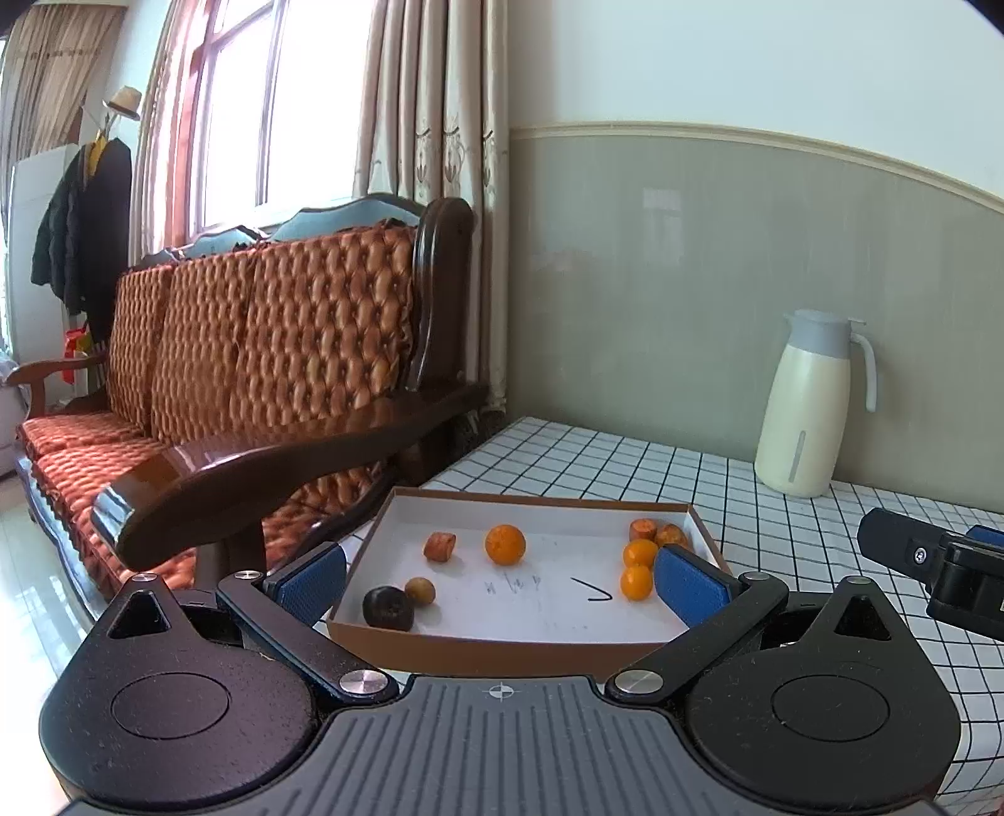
Edge to edge, the large orange @ <503, 542> spans 1.6 inches.
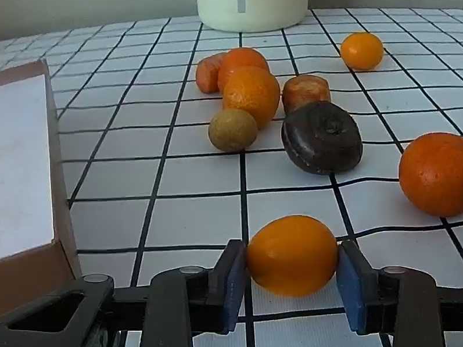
Edge to edge, the small orange @ <252, 90> spans 1.3 inches.
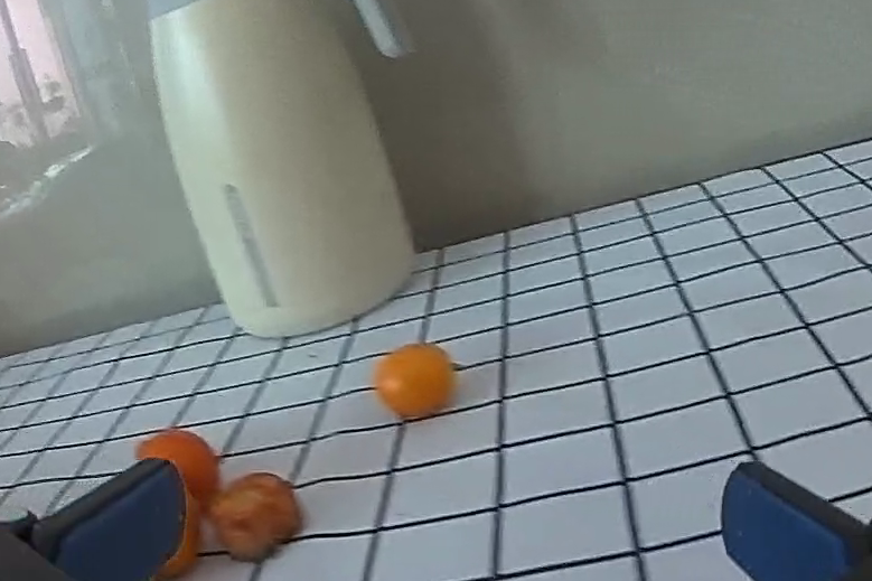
Edge to edge, the orange @ <416, 377> spans 1.4 inches.
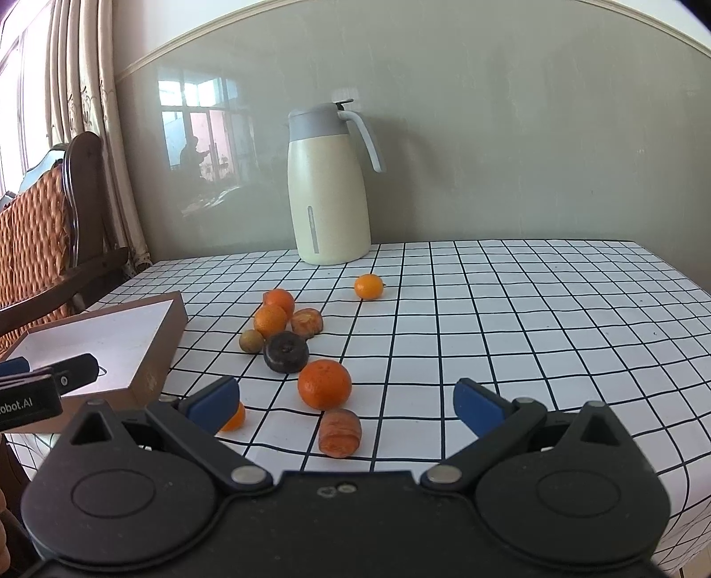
Edge to edge, the dark fruit @ <285, 350> spans 1.7 inches.
